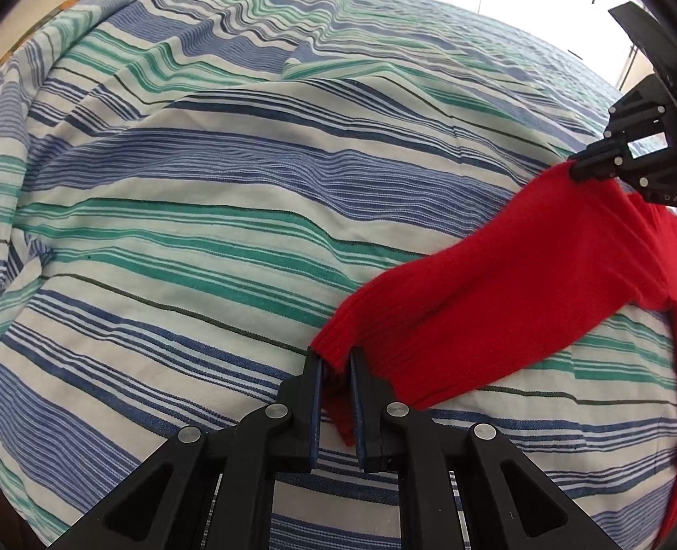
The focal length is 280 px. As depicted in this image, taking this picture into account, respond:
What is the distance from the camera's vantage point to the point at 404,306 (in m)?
0.104

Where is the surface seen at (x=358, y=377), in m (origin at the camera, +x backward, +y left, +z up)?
(-0.088, -0.007, -0.033)

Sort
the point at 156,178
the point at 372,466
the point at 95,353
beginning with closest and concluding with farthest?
the point at 372,466, the point at 95,353, the point at 156,178

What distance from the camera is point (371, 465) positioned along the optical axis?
60mm

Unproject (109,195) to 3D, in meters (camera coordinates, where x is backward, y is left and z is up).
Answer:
(-0.132, 0.146, 0.052)

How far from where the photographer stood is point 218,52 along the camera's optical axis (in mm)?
199

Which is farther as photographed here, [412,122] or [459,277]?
[412,122]

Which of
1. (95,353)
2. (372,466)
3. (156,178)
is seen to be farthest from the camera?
(156,178)

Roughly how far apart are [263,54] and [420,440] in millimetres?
322

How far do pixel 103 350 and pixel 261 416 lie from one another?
0.094m

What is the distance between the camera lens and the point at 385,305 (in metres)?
0.104

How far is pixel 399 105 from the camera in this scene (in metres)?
0.173

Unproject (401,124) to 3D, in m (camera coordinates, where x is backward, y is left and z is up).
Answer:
(-0.169, -0.043, 0.101)

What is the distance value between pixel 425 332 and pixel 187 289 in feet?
0.340

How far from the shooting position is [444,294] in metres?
0.105

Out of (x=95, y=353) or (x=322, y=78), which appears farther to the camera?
(x=322, y=78)

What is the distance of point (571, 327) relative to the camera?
0.098 meters

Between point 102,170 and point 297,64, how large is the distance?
6.89 inches

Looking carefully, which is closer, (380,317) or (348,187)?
(380,317)

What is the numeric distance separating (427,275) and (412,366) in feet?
0.116

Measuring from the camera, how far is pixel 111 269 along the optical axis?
117mm

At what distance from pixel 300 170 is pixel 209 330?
98 millimetres

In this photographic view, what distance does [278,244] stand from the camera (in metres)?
0.128
